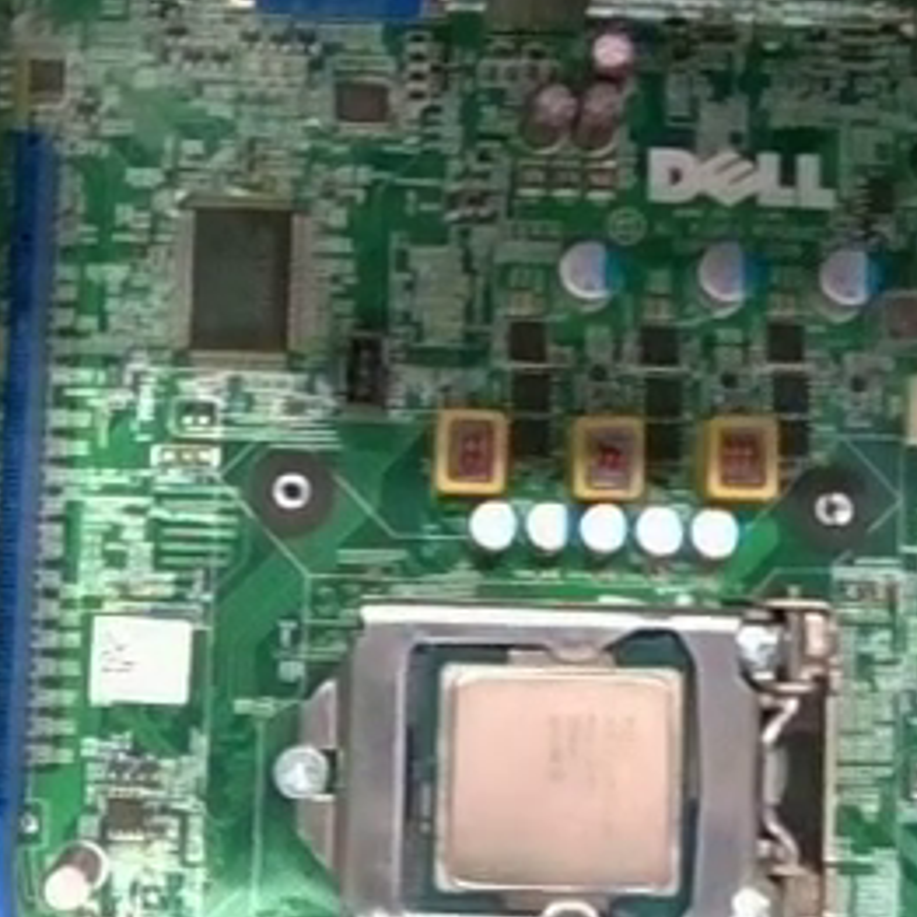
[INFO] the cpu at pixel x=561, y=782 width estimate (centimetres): 3.3
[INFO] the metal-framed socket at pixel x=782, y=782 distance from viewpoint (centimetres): 18.8
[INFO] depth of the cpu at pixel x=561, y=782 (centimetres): 18.4
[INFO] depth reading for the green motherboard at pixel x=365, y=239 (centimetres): 19.4
